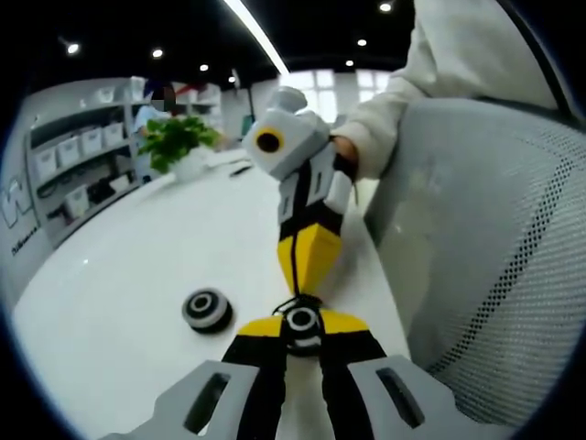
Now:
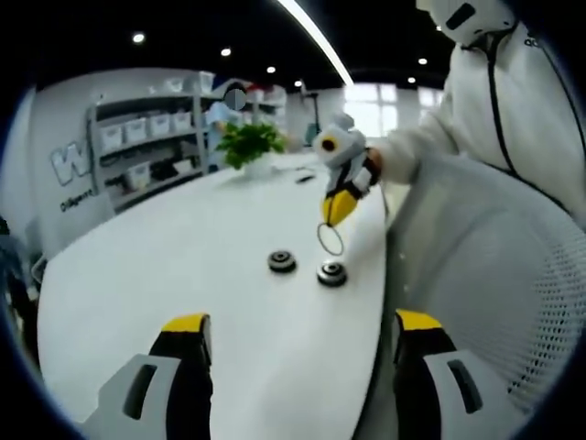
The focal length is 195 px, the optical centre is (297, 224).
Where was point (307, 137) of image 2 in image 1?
[242, 130]
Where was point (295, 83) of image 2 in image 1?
[229, 80]
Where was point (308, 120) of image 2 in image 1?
[242, 112]
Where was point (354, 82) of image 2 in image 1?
[290, 70]
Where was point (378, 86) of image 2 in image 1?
[315, 73]
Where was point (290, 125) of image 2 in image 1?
[226, 123]
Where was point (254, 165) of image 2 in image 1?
[181, 165]
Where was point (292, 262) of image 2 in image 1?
[224, 310]
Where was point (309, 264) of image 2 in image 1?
[257, 306]
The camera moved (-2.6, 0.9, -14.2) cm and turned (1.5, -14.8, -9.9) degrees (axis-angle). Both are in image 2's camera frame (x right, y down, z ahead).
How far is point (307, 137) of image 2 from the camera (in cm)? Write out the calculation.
In image 1: (242, 130)
Lens distortion: too large to triangulate
Estimated depth ≈ 209.4 cm
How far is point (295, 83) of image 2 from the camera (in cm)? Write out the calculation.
In image 1: (229, 80)
Lens distortion: too large to triangulate
Estimated depth ≈ 416.1 cm
